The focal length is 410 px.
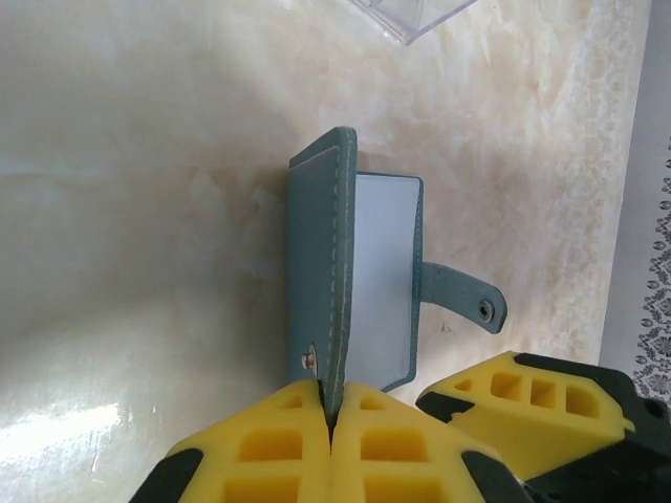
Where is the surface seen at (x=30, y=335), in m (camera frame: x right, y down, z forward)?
(-0.072, 0.020, 0.098)

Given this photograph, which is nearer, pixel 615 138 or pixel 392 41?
pixel 392 41

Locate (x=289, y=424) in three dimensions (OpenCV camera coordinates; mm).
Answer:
(-7, 30, 71)

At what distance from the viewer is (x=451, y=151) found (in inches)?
8.90

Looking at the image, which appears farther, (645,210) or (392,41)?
(645,210)

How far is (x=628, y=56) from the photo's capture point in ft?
1.618

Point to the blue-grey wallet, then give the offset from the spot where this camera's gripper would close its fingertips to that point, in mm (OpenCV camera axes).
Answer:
[317, 268], offset (-4, -31, 10)

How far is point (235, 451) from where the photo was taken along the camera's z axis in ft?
0.212

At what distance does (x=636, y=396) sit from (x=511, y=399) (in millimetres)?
39

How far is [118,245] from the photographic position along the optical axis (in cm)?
11.0

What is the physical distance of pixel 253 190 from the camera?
0.454 ft

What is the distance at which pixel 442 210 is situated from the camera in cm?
22.8

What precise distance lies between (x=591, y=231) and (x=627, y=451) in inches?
16.53

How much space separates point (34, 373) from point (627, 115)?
664mm

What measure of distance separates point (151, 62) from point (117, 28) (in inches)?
0.41

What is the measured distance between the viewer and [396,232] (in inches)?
7.49

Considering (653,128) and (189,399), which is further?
(653,128)

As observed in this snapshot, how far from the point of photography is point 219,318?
13.5 cm
